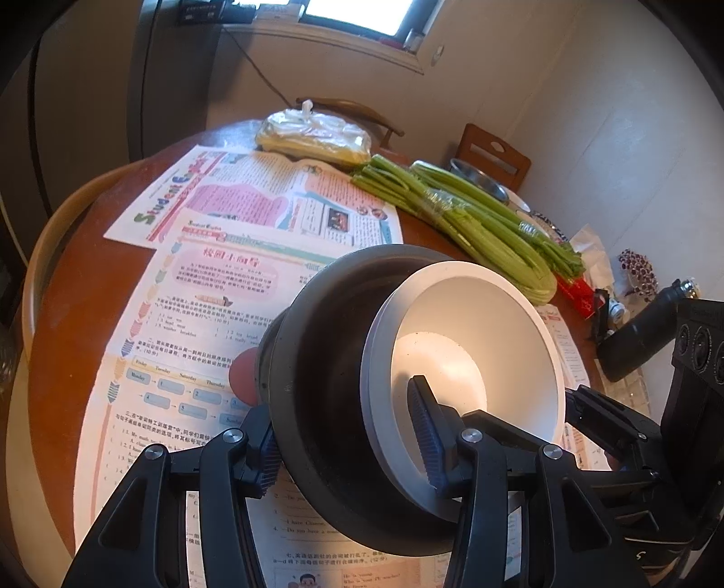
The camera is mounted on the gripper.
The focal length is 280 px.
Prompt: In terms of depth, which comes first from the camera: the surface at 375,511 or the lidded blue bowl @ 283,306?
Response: lidded blue bowl not visible

Prompt: Locate the nested bowls with one point.
Response: 435,356

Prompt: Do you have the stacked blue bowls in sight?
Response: no

Prompt: Calculate the distance from the surface at 320,381 to the surface at 216,375. No need to be exact.
Response: 13 cm

Prompt: What's the as-the-crow-flies distance from the surface at 520,284 to the black bowl @ 326,362? No need to be exact.
Response: 41 cm

Prompt: Which one is more in the foreground, the white bowl or the surface at 365,188?
Response: the white bowl

